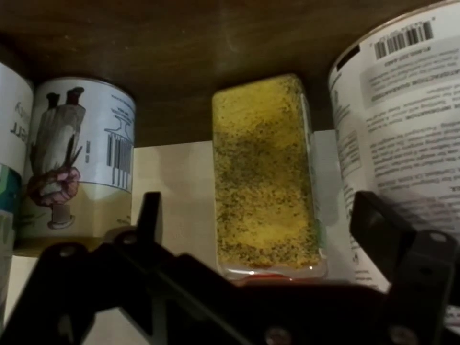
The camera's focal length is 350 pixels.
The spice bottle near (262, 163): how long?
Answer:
11.2 cm
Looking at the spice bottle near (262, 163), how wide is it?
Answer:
5.4 cm
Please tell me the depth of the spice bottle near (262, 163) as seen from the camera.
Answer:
19.6 cm
